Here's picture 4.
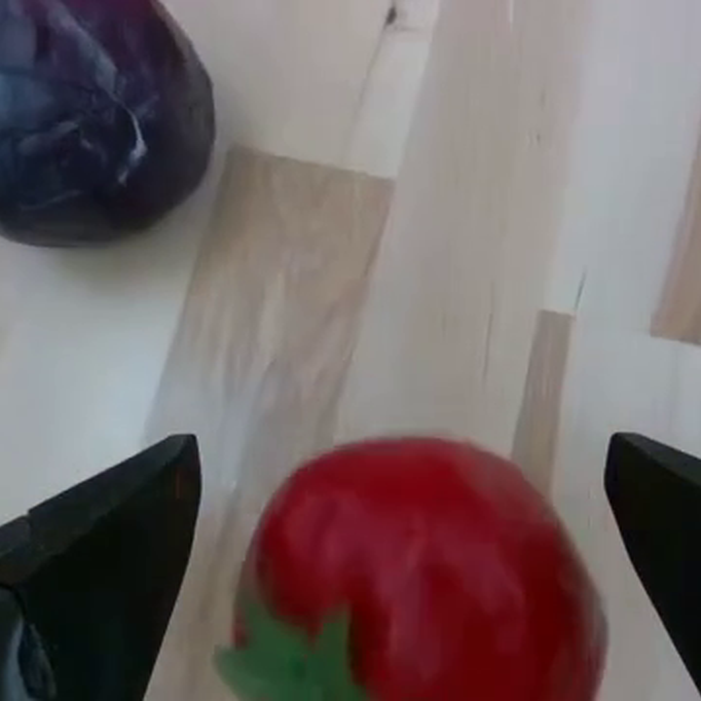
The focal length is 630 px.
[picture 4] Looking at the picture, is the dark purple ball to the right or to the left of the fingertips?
left
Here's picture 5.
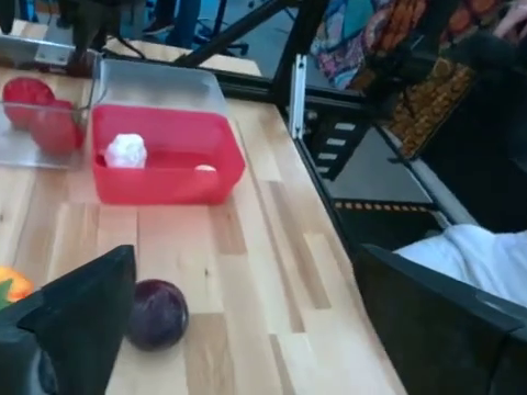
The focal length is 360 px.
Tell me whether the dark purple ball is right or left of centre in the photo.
left
